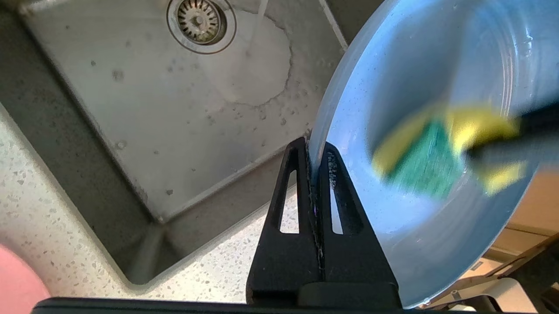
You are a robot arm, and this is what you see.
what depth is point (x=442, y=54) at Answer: ~166 mm
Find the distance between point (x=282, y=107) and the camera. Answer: ~536 mm
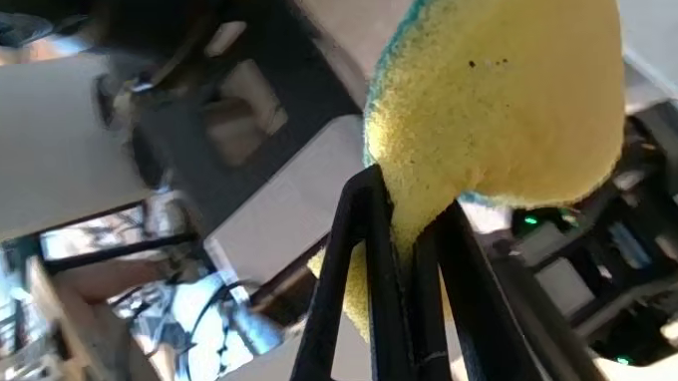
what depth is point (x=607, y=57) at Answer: ~136 mm
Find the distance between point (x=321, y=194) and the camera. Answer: ~395 mm
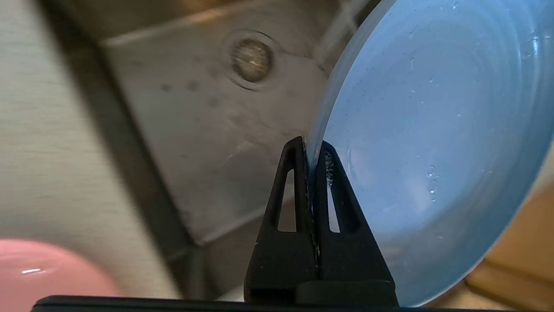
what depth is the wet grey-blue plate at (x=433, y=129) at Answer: ~182 mm
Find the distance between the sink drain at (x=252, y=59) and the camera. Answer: ~544 mm
